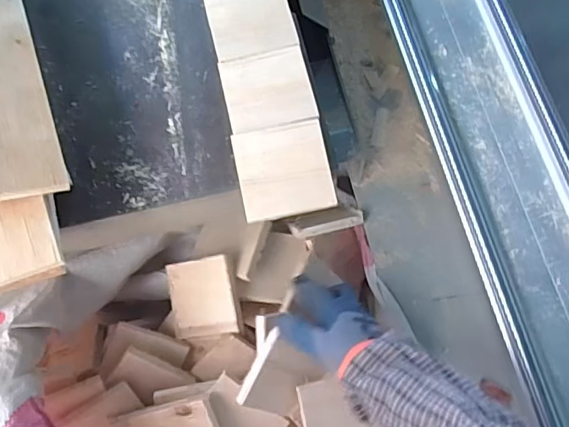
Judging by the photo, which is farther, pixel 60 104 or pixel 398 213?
pixel 398 213

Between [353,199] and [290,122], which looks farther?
[353,199]

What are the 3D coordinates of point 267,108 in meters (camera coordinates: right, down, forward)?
(-0.018, -0.109, 0.547)

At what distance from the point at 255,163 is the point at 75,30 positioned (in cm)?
28.3

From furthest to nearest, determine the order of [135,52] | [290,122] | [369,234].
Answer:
1. [369,234]
2. [135,52]
3. [290,122]

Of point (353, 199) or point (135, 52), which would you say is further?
point (353, 199)

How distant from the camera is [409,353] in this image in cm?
45.0

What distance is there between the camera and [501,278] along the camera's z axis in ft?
1.867

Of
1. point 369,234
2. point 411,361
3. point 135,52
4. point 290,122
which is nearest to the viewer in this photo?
point 411,361

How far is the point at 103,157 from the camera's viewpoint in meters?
0.552

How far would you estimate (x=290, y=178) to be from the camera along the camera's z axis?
0.520 m

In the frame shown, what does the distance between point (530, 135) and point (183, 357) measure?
490 millimetres

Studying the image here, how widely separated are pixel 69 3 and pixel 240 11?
0.214 m

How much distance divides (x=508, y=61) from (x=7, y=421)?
2.199 ft

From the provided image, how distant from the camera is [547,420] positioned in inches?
20.14

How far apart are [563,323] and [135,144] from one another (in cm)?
48.6

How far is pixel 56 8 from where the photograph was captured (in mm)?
629

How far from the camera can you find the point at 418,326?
0.628m

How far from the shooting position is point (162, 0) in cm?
61.8

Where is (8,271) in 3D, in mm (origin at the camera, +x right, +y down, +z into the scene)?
(-233, 49, 446)

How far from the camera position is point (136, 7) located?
2.029 ft

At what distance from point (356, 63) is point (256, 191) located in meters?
0.339

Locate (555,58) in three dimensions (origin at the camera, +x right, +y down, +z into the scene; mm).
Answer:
(921, -525, 1795)
